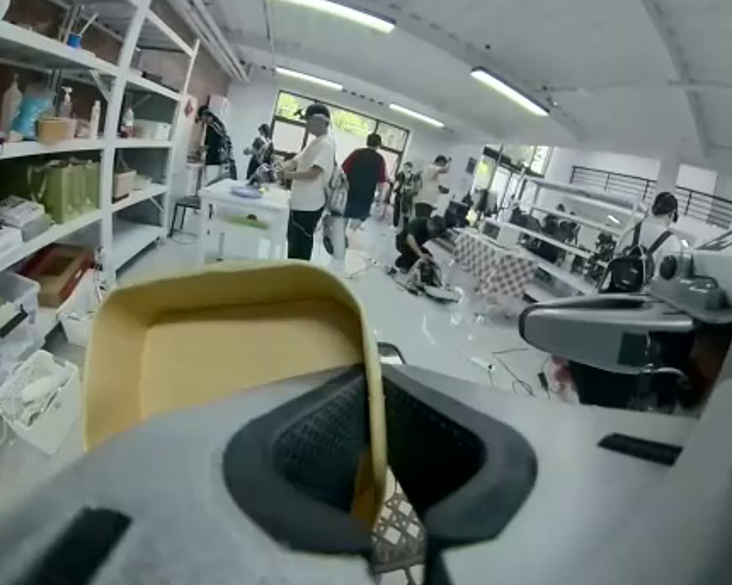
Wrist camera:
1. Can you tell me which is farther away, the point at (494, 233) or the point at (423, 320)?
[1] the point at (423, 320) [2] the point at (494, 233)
2
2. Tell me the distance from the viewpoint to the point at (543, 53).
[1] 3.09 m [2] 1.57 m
2
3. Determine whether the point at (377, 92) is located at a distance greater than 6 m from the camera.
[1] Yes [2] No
2
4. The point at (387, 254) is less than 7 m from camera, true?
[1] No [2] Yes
2
